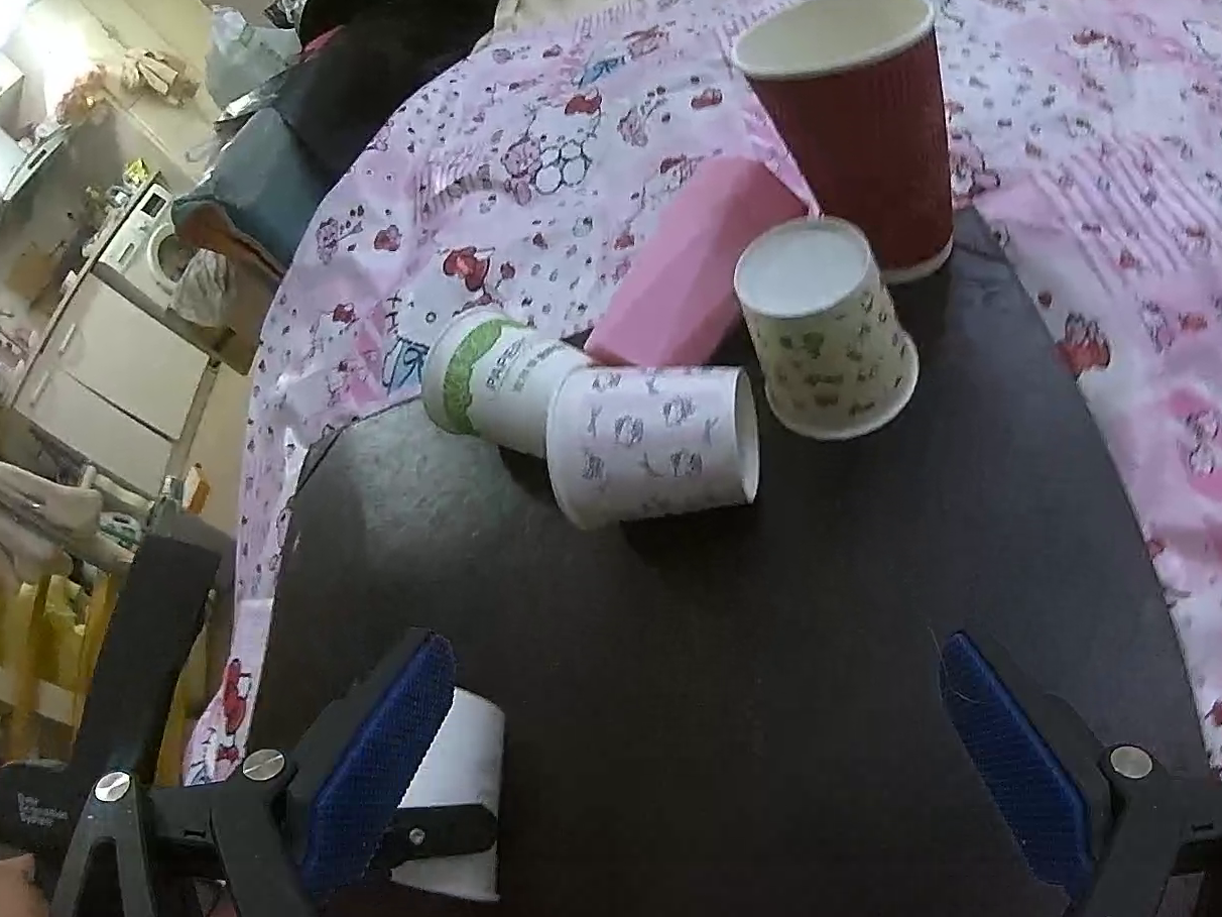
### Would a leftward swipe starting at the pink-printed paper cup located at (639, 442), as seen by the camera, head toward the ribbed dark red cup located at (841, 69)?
no

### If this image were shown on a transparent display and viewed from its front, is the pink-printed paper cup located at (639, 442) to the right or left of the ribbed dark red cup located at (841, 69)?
left

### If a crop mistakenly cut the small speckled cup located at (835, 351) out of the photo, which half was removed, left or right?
right

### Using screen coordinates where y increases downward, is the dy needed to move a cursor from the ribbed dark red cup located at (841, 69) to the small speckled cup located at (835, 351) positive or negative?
positive

